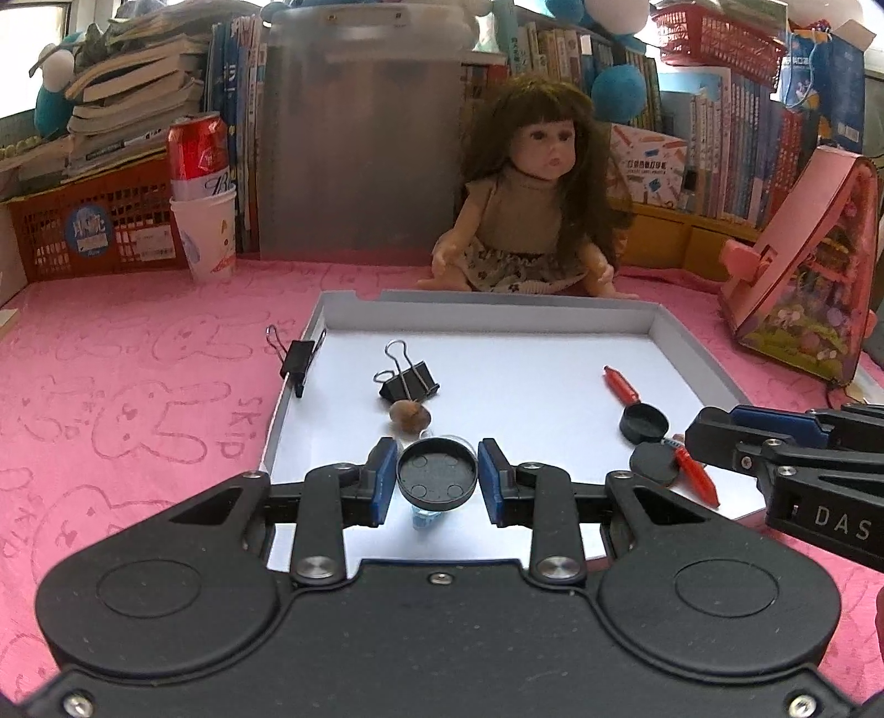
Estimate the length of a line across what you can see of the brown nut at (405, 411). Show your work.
Physical size ~ 2.2 cm
Opposite edges: (395, 402), (423, 429)
Size in pixels = sqrt((423 - 395)**2 + (429 - 402)**2) = 39 px
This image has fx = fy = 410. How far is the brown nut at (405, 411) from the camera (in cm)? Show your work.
Distance from the camera = focal length * physical size / size in pixels = 410 * 2.2 / 39 = 23.1 cm
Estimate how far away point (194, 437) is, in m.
0.218
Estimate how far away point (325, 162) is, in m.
0.414
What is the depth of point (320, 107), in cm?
38.7
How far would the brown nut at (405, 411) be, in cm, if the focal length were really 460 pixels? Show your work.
Distance from the camera = focal length * physical size / size in pixels = 460 * 2.2 / 39 = 25.9 cm
